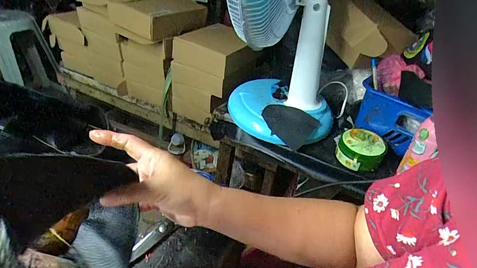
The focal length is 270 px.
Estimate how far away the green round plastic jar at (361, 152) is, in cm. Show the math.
Edges: (335, 151), (387, 151)
Real span: about 12.4 cm
Span in pixels = 387 - 335 = 52 px
Distance from the camera = focal length * real span / span in pixels = 270 * 12.4 / 52 = 64.4 cm
